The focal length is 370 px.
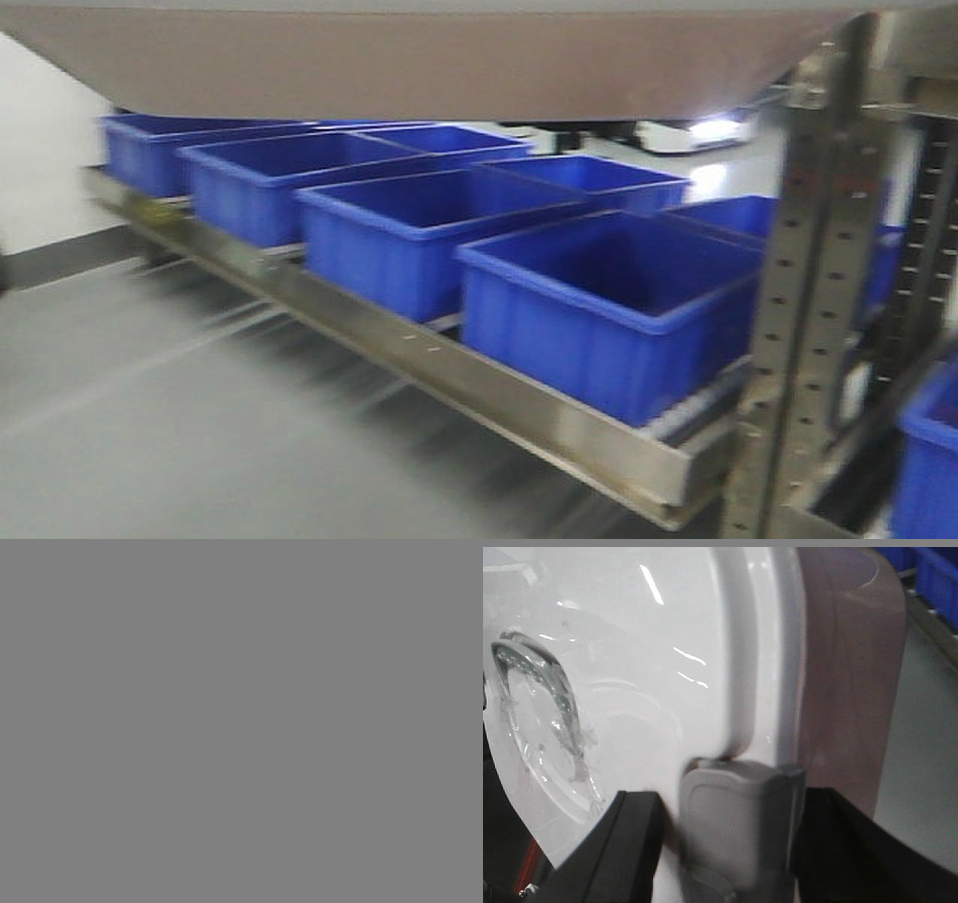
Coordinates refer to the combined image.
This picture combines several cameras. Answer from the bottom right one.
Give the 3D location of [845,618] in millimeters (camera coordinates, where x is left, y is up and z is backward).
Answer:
(-34, 29, -101)

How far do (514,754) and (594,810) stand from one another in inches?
4.74

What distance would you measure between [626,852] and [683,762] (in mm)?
27

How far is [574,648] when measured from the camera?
0.425 feet

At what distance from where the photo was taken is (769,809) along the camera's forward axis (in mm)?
85

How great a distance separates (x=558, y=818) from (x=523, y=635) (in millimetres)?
115

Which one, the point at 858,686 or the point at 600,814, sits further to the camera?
the point at 600,814

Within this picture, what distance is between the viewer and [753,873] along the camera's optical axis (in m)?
0.093

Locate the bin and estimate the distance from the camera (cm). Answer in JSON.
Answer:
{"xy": [654, 658], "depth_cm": 10.0}

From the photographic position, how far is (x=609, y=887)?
0.074 meters

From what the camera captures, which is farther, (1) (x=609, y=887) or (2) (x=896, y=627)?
(2) (x=896, y=627)

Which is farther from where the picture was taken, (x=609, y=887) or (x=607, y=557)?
(x=607, y=557)

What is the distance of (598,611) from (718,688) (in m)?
0.054

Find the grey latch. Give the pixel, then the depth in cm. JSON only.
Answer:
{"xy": [739, 816], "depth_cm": 8.6}

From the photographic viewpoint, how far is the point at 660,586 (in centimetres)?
9.1

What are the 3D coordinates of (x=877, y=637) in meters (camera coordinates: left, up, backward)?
(-0.049, 0.027, -0.116)

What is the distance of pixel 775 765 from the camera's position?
3.56 inches

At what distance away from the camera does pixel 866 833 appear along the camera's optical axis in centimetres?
8.4

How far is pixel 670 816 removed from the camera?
0.349 ft
